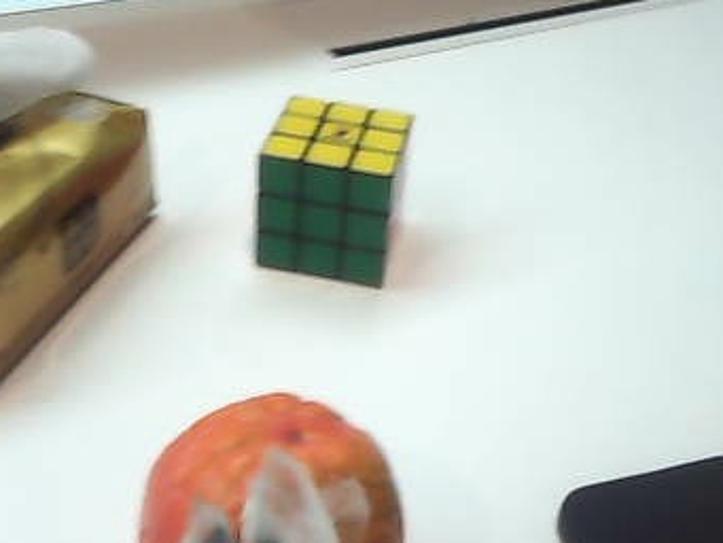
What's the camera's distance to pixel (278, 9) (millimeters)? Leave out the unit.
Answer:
651
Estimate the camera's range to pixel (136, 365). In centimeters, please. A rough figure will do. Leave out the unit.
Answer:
37
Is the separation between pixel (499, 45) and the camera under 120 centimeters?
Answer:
Yes.
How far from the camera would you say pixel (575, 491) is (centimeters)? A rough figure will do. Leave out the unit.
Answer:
33
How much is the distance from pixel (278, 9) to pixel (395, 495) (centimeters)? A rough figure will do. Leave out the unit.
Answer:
47
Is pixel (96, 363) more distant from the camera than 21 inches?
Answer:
No.
